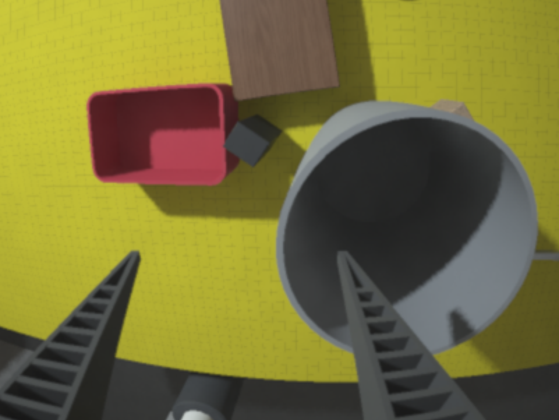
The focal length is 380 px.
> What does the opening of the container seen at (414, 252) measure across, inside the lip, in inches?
5.2
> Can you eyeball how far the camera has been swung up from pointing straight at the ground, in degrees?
20
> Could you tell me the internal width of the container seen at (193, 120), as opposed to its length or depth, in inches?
3.5
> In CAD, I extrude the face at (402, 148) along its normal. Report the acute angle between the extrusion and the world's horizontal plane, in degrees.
90
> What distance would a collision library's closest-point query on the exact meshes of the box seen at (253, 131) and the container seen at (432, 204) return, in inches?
1.2
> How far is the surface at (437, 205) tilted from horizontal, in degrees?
88
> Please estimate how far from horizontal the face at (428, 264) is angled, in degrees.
89
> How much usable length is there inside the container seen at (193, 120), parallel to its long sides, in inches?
5.6
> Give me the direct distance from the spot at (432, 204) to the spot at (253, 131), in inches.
7.1
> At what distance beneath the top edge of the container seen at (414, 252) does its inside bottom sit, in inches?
8.2
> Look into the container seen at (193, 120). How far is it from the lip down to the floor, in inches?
2.1
